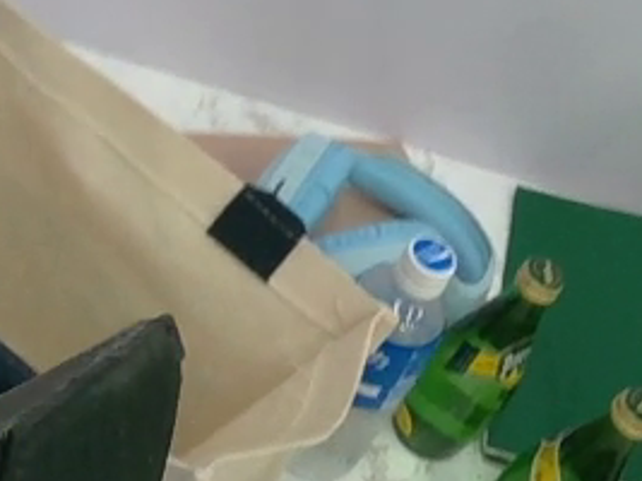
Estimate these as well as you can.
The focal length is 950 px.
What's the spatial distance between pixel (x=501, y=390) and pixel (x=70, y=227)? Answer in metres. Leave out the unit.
0.292
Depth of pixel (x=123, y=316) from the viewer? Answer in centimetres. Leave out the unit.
50.3
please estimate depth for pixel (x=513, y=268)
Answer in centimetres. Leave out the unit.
83.3
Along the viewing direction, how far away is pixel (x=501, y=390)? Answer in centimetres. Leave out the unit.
61.8
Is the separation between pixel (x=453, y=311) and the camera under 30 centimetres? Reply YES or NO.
NO
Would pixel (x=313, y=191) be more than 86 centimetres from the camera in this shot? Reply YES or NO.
NO
